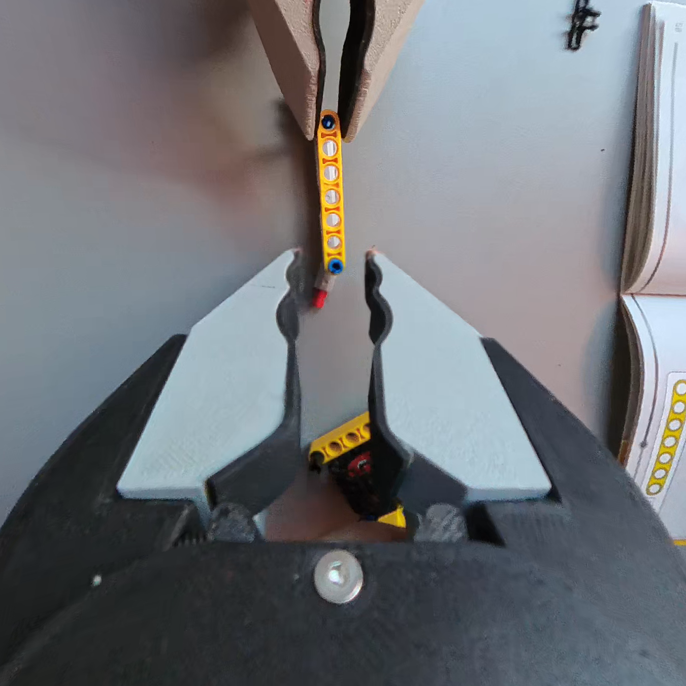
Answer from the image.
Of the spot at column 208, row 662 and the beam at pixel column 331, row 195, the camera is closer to the spot at column 208, row 662.
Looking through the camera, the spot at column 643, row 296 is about 18.1 cm away.
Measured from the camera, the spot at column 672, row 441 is 18.2 cm away.
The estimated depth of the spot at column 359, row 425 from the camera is 16.9 cm.
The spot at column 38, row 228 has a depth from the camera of 14.9 cm.
